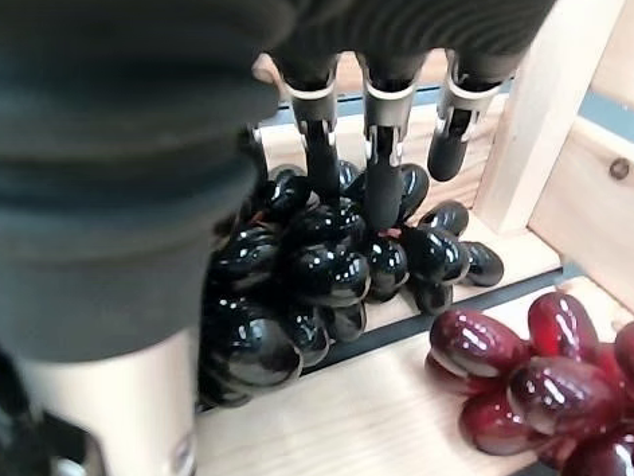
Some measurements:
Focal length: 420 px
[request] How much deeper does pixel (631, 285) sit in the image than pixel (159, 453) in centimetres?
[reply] 13.3 cm
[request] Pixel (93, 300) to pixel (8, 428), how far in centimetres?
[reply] 4.7 cm
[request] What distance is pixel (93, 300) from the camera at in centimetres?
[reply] 5.7 cm
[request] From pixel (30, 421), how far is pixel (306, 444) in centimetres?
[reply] 8.4 cm
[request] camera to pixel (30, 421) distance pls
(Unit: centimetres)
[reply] 8.2 cm
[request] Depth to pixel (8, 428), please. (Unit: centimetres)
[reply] 8.0 cm
